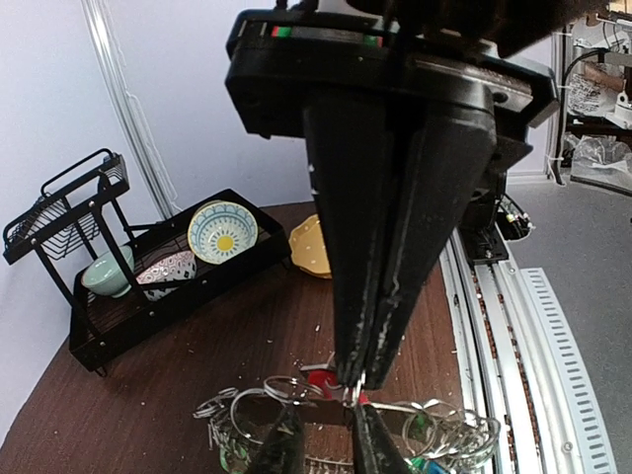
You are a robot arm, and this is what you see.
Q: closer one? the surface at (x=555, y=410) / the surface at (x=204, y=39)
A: the surface at (x=555, y=410)
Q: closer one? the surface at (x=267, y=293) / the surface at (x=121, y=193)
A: the surface at (x=121, y=193)
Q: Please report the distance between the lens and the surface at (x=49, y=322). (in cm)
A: 48.4 centimetres
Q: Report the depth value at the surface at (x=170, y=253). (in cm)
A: 64.9 centimetres
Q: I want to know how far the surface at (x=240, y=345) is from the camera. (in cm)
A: 44.3 centimetres
